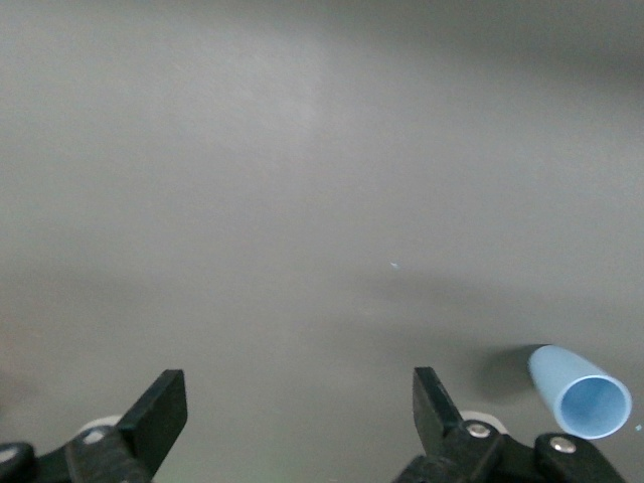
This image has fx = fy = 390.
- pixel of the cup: (581, 391)
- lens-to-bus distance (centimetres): no bus in view
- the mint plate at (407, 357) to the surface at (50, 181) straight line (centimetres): no mint plate in this image
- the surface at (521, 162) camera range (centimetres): 49.0
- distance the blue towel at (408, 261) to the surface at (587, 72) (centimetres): blue towel not found
